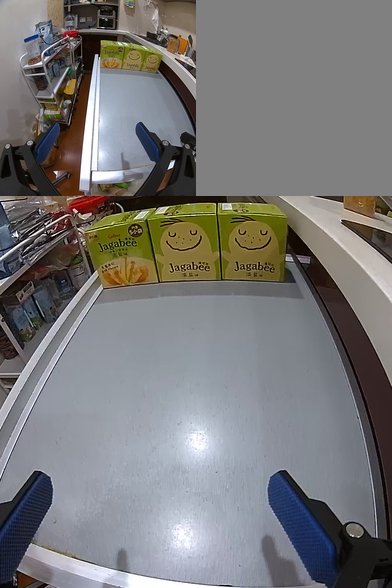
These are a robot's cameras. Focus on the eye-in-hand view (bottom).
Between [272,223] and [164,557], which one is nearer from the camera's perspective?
[164,557]

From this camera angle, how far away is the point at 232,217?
31.5cm

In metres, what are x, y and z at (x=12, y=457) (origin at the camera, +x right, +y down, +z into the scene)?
(-0.184, 0.066, 0.217)

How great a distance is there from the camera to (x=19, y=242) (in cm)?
48.5

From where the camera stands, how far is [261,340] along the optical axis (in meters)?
0.30

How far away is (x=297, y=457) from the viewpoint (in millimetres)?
202

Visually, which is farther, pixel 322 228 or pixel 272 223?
pixel 272 223

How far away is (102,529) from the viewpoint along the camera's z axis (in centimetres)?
17.3

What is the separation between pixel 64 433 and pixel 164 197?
4.364ft

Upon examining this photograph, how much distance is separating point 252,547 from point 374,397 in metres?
0.15

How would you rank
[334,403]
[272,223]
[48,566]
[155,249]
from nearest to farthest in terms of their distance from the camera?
[48,566] → [334,403] → [272,223] → [155,249]

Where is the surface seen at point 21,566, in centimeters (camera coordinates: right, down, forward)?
(-13.4, 14.0, 14.2)

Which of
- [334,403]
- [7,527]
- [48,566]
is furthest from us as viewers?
[334,403]

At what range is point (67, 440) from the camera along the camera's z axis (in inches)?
8.96

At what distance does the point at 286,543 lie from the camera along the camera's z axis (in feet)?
0.52

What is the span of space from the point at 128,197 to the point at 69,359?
1.24 metres

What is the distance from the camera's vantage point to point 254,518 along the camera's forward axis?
174 millimetres

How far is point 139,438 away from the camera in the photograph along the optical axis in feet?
0.74

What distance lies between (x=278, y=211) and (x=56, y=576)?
502mm

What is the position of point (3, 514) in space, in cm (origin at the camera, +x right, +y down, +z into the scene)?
(-6.4, 4.2, 6.5)

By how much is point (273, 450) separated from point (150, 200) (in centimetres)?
138.1

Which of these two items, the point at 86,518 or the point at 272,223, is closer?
the point at 86,518

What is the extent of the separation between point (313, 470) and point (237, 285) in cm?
29.9
